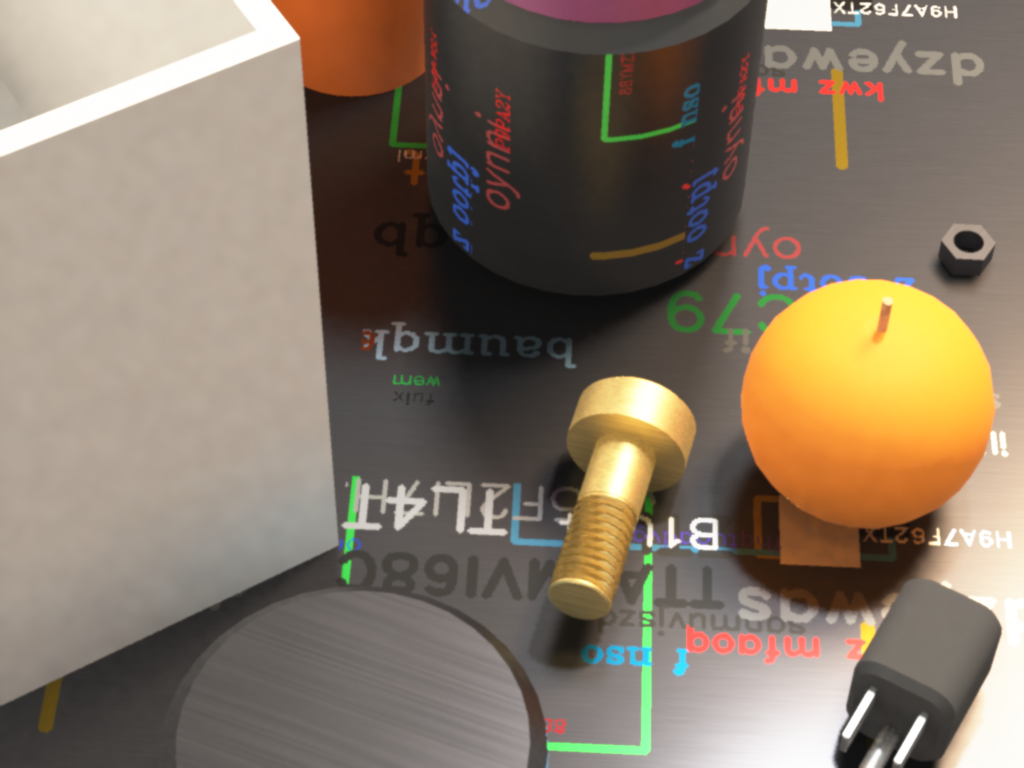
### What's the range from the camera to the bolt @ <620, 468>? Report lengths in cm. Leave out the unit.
58.7

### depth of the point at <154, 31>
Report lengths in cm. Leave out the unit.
53.4

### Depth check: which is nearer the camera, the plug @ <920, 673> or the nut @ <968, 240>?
plug

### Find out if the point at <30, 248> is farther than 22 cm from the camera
Yes.

